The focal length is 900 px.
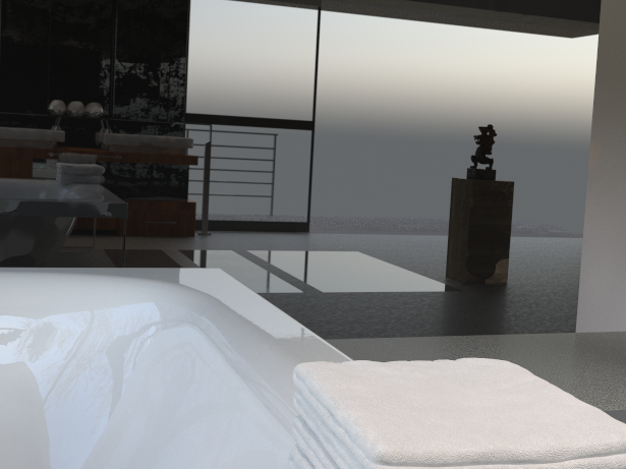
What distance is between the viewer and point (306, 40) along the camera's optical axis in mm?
3929

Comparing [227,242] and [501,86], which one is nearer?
[227,242]

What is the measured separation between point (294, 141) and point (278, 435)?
2644 mm

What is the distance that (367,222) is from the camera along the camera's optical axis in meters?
4.12

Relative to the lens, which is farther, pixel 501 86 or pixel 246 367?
pixel 501 86

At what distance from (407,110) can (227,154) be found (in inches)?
34.0

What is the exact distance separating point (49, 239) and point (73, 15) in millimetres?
901

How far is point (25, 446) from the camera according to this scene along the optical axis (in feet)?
7.42

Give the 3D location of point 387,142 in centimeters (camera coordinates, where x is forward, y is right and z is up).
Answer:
(410, 34, 42)

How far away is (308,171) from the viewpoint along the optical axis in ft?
13.1

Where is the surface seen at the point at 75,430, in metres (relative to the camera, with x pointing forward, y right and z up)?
(2.26, -0.58, -0.48)

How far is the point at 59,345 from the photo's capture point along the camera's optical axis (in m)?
2.37

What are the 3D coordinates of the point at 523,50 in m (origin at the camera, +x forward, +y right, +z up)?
(4.27, 1.01, 0.88)

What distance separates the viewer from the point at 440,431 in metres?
0.86

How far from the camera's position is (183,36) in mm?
3766

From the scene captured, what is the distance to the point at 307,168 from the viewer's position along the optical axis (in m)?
4.00

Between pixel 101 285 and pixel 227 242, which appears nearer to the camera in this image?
pixel 101 285

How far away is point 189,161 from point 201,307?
1.75m

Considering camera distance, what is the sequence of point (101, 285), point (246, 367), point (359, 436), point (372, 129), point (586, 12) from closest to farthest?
point (359, 436)
point (246, 367)
point (101, 285)
point (372, 129)
point (586, 12)

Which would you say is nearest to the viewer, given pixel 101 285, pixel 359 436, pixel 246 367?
pixel 359 436

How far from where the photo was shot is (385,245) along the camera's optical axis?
4.16 metres

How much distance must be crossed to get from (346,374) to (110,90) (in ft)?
9.48

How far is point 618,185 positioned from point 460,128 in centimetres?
95
